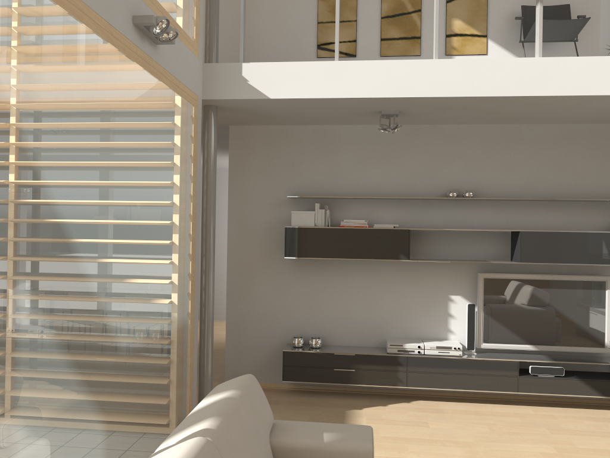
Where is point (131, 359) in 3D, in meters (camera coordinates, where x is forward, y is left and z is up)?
(3.15, 1.03, -0.78)

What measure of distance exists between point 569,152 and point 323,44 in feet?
8.70

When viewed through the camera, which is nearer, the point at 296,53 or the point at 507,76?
the point at 507,76

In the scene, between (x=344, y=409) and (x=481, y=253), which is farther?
(x=481, y=253)

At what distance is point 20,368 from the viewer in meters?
2.12

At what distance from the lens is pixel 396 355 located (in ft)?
16.4

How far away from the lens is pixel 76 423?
254cm

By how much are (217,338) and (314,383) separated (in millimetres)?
2819

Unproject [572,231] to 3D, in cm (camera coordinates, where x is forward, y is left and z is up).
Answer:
(484, -245, -2)

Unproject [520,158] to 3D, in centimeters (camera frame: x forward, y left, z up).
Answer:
(518, -211, 69)

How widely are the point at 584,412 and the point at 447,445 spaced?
1680 mm

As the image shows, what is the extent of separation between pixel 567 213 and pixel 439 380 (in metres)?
2.03

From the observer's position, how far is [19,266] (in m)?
2.10

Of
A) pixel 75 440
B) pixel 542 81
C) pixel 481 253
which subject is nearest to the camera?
pixel 75 440

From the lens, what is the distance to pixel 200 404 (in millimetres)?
2513

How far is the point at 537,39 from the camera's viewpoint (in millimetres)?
4194

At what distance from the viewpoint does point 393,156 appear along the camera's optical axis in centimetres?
532

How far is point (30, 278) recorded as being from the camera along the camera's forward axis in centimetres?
217

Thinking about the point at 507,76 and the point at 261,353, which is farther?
the point at 261,353

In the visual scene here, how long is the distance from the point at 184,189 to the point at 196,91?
835mm

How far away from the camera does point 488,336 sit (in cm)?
512

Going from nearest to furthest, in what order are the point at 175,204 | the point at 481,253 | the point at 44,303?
the point at 44,303 < the point at 175,204 < the point at 481,253

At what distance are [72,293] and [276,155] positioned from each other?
3.24 meters
